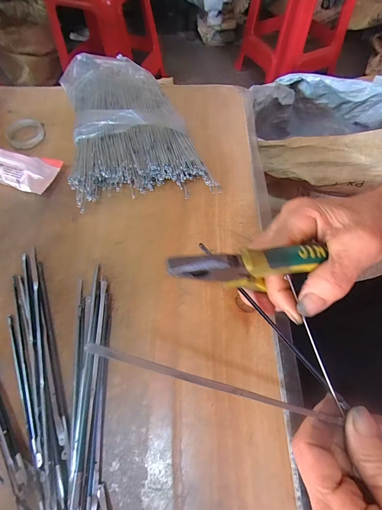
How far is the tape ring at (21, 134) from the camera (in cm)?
35.4
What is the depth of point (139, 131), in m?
0.320
